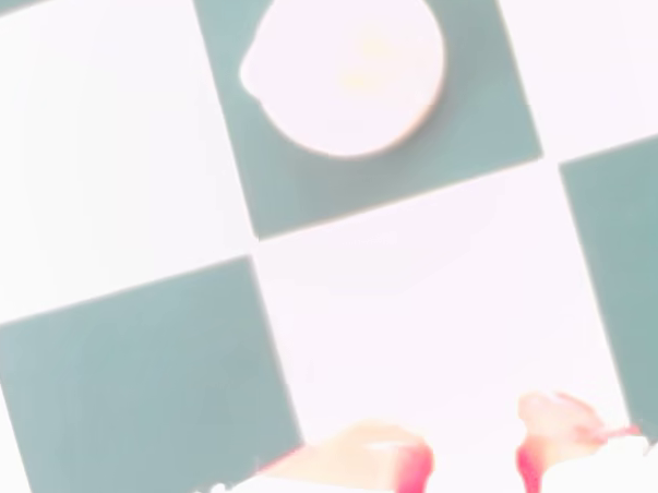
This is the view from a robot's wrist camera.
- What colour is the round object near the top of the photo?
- White
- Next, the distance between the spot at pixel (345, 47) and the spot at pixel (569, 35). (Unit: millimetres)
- approximately 31 mm
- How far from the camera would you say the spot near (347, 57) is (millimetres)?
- approximately 147 mm
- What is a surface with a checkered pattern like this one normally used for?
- A checkered board like this is normally used for playing games such as chess or draughts.
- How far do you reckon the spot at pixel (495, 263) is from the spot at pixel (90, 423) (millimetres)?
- approximately 54 mm
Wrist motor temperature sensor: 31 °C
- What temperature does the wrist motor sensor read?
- The wrist motor sensor reads 31 °C.
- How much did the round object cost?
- The photo doesn't show its price, so I can't tell.
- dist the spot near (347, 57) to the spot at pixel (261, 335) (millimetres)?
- approximately 37 mm
